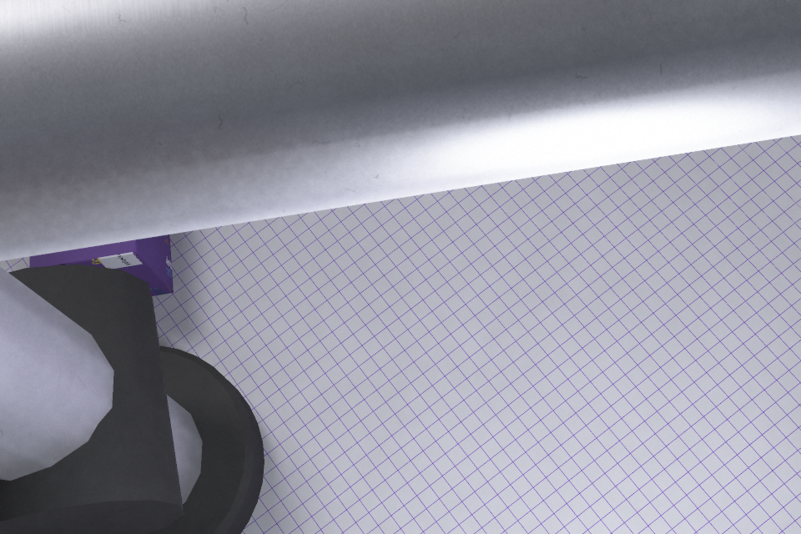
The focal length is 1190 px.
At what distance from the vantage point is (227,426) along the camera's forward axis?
0.677 m

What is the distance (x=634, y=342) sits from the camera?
2.301 ft

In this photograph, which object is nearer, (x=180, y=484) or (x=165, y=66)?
(x=165, y=66)

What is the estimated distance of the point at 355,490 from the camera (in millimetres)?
691

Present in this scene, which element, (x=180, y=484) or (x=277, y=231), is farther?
(x=277, y=231)

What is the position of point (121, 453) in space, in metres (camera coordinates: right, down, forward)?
(-0.124, 0.083, 0.529)

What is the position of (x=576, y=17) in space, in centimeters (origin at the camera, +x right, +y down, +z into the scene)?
(4.1, -5.8, 27.6)

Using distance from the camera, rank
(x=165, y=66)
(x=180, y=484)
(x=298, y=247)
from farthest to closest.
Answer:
(x=298, y=247), (x=180, y=484), (x=165, y=66)

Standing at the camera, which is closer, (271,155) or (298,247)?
(271,155)

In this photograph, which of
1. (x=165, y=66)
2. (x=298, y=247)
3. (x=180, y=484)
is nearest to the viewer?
(x=165, y=66)

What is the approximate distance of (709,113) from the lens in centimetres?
29.6

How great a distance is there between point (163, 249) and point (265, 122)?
18.75 inches

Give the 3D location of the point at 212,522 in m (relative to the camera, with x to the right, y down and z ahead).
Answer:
(-0.105, 0.142, 0.659)

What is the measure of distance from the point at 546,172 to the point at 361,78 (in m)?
0.065

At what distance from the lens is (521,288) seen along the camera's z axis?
2.366 ft

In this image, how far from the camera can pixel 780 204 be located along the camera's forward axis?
0.720 m

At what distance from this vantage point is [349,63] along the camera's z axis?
0.274 meters

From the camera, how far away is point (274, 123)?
278 millimetres

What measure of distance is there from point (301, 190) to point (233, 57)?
39 millimetres

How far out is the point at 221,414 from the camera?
0.680 metres

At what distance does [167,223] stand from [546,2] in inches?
4.27

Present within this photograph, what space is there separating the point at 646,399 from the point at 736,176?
0.152 m

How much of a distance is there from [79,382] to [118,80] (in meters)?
0.258
